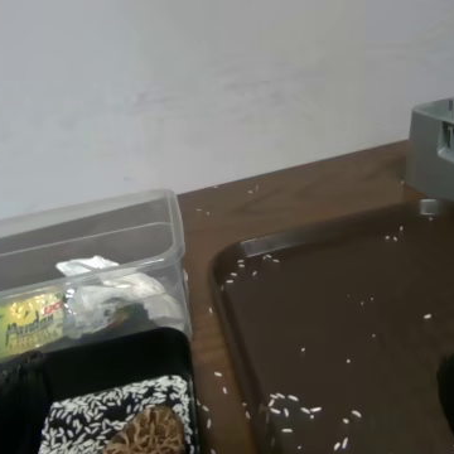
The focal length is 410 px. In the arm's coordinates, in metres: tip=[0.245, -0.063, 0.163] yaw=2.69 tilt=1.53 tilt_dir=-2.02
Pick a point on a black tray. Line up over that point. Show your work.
Black tray: pixel (88, 367)
Going straight down, the gripper lands: below the image
Error right in the image ≈ -0.134 m
Error up in the image ≈ 0.150 m
Image right, in the arm's axes = (cos(yaw), sin(yaw)) = (cos(2.69), sin(2.69)) = (-0.900, 0.436)
Image up, in the arm's axes = (-sin(yaw), cos(yaw)) = (-0.436, -0.900)
Move = error right × image right + error up × image up = -0.134 × (-0.900, 0.436) + 0.150 × (-0.436, -0.900) = (0.055, -0.193) m
Target = tip + move = (0.245, -0.063) + (0.055, -0.193) = (0.300, -0.256) m
Length of the move = √(0.055² + (-0.193)²) = 0.201 m
Lined up already (within 0.02 m)? 0.201 ≥ 0.02, so no
